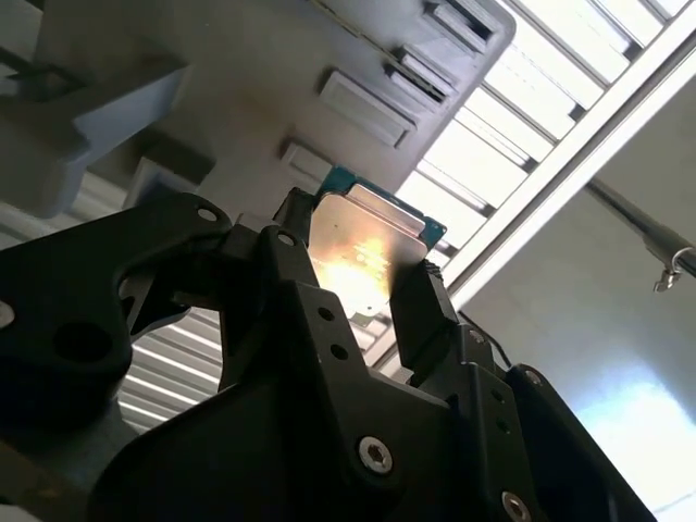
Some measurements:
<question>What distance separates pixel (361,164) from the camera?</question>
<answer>Roughly 0.27 m from the viewpoint.</answer>
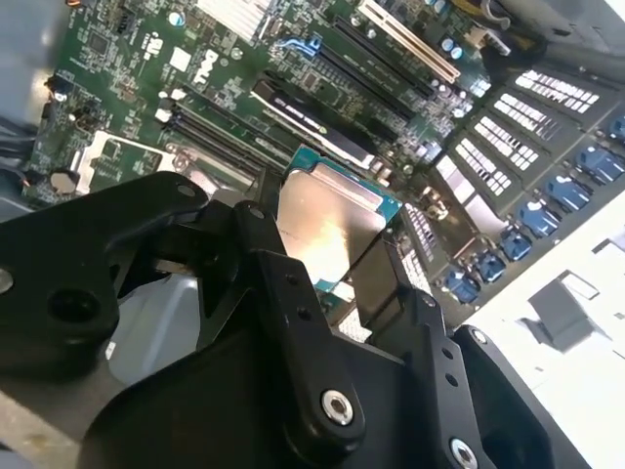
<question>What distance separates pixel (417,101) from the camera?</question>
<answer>Roughly 0.30 m from the viewpoint.</answer>
